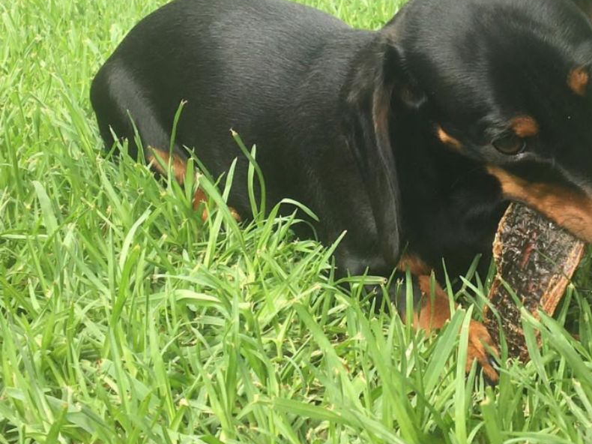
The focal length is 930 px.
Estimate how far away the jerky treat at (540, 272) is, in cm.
42.1
